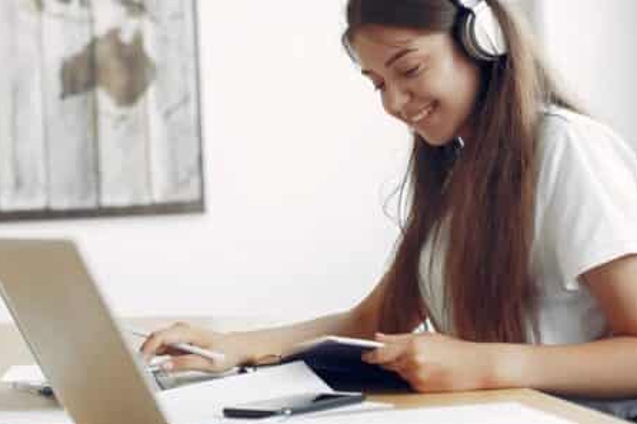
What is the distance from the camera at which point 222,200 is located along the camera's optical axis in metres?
4.14

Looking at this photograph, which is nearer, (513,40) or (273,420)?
(273,420)

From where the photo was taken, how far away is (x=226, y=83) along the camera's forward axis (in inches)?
163

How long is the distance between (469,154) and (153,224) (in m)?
2.22

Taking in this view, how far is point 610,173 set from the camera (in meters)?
1.86

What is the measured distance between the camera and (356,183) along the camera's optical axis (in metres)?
4.21

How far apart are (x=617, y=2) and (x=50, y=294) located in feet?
10.9

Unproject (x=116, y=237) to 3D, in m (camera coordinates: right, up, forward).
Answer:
(-0.53, -0.07, 4.09)

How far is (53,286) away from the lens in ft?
3.72

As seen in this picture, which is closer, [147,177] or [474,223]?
[474,223]

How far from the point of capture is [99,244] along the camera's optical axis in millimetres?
4085

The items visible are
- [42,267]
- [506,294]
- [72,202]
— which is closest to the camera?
[42,267]

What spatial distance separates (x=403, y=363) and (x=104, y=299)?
59cm

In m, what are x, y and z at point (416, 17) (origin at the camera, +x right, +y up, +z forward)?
(0.12, 0.25, 2.01)

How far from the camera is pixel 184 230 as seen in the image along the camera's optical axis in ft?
13.5

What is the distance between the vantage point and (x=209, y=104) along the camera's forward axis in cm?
414

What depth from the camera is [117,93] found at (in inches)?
160

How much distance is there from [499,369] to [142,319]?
137 cm

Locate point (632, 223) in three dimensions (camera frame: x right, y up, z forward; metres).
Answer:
(0.36, -0.01, 1.82)

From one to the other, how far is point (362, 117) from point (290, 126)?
194 millimetres

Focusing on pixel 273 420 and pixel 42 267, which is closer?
pixel 42 267

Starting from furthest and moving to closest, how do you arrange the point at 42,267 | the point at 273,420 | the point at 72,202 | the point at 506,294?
1. the point at 72,202
2. the point at 506,294
3. the point at 273,420
4. the point at 42,267

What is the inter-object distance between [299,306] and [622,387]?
247 cm
